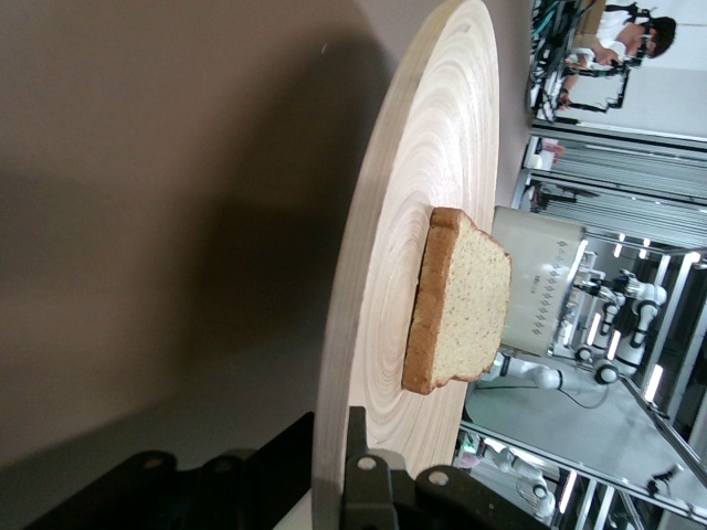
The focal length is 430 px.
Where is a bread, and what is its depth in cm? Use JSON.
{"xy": [462, 295], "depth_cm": 22.9}
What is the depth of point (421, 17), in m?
0.269
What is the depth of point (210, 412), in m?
0.171
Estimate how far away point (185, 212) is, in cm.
13.2
